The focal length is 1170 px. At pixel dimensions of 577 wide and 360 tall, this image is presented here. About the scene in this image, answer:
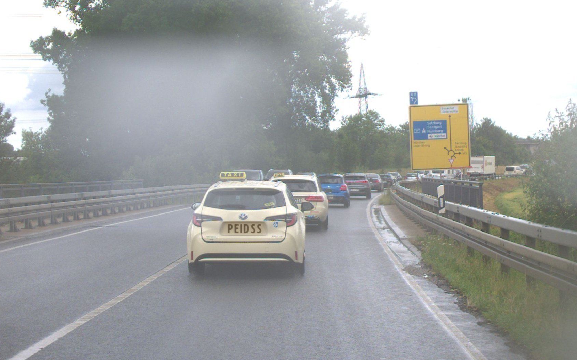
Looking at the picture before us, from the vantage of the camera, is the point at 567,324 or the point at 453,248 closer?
the point at 567,324

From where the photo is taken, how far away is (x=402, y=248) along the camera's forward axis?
24.0 m

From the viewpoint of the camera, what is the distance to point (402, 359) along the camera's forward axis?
32.1 feet

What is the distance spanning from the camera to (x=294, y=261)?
54.4ft

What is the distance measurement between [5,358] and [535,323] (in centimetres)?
505

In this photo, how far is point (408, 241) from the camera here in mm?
26066

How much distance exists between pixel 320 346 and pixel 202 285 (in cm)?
612

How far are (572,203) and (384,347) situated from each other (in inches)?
442

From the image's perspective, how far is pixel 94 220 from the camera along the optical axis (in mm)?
34562

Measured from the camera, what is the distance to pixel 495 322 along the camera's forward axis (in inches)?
472

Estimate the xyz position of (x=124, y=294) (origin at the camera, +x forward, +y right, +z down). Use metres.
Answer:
(15.07, -2.12, 1.47)

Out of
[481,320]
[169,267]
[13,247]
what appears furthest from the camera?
[13,247]

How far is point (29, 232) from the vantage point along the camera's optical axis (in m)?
28.1

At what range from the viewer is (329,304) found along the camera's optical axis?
13.9m

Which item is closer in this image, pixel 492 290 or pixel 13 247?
pixel 492 290

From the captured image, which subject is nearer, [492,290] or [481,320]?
[481,320]

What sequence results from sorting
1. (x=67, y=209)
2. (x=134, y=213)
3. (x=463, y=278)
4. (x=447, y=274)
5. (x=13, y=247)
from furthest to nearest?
(x=134, y=213) > (x=67, y=209) > (x=13, y=247) > (x=447, y=274) > (x=463, y=278)

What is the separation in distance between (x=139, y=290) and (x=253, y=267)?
165 centimetres

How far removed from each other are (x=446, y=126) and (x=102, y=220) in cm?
4858

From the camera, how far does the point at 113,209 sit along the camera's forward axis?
3918cm

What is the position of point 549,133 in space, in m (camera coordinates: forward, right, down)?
(20.29, 4.53, -0.81)

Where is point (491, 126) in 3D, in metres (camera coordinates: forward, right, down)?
(79.38, 13.78, -3.60)

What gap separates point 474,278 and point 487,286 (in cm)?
55
